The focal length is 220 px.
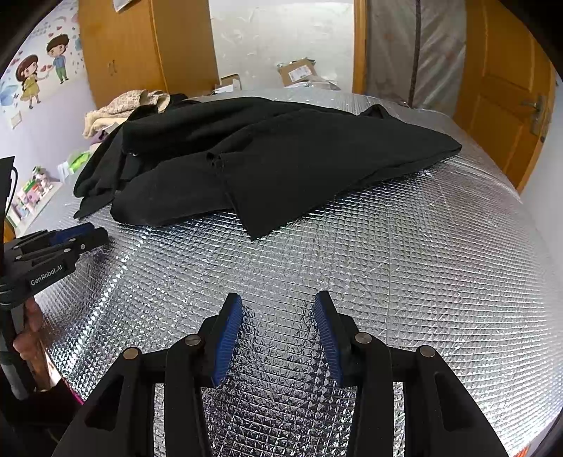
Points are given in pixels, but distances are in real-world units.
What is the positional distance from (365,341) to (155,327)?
11.0 cm

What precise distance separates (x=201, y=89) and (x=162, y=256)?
1.34 m

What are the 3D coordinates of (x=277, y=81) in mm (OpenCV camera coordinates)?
(-26, -1020, 1126)

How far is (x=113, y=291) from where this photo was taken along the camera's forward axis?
0.12 m

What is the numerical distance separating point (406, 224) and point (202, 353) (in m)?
0.15

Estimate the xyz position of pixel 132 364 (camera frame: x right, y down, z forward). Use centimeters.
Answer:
(-5.1, 4.3, 5.3)

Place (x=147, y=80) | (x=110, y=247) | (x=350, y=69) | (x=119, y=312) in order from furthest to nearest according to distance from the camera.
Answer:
(x=350, y=69) → (x=147, y=80) → (x=110, y=247) → (x=119, y=312)

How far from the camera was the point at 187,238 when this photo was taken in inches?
5.83

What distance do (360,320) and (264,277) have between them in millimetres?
60

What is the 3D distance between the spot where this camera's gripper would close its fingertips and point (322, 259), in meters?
0.04

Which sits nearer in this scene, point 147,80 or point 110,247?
point 110,247

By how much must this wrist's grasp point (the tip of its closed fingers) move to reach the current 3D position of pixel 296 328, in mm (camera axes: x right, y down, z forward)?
(7, 8, -25)

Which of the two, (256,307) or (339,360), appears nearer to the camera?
(339,360)

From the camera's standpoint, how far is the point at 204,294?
118 mm

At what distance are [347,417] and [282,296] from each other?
0.251 ft

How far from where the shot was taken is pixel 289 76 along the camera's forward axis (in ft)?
3.36

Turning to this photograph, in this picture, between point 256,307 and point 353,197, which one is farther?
point 353,197

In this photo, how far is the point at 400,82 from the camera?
1.07 meters

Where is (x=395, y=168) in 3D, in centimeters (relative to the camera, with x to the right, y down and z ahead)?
(10.2, -6.4, 16.8)

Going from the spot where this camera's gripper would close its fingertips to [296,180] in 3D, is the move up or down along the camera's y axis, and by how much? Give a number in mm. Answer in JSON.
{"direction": "up", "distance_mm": 80}

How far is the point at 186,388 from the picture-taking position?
48 mm

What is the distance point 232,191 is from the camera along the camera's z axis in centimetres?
14.6

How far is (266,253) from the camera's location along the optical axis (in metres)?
0.14

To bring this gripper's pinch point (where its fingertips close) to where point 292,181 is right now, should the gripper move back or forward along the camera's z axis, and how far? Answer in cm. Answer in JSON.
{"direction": "forward", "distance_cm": 2.4}

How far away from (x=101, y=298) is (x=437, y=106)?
1.95 m

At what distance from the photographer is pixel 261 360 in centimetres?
9.4

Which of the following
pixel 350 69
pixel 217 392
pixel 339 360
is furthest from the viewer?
pixel 350 69
